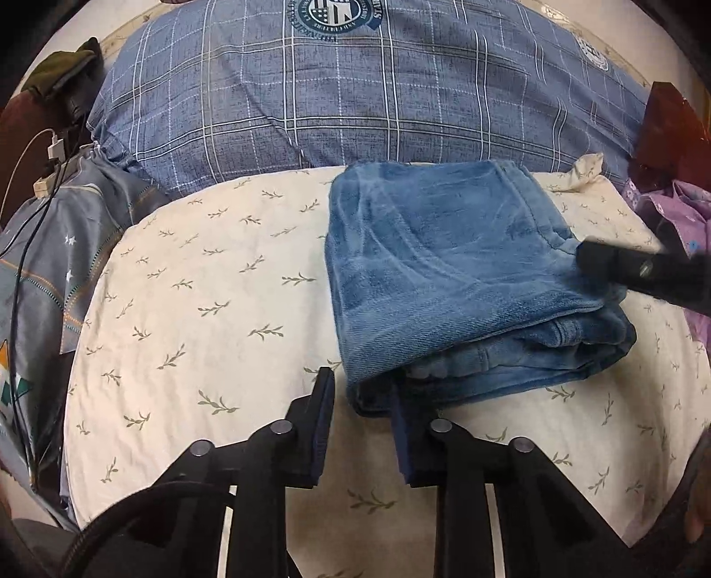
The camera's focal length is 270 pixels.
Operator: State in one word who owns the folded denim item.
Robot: Unknown
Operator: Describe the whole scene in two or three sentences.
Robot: A folded piece of blue denim lies on a cream surface printed with small green leafy sprigs, with black gripper jaws reaching towards it from below. A large blue plaid fabric item with a round emblem is behind it. Greyish-blue fabric and cables are on the left, and purple fabric and a dark object are on the right.
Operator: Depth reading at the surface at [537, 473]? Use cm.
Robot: 5.4cm
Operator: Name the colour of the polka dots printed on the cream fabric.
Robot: No polka dots; it has leafy sprigs.
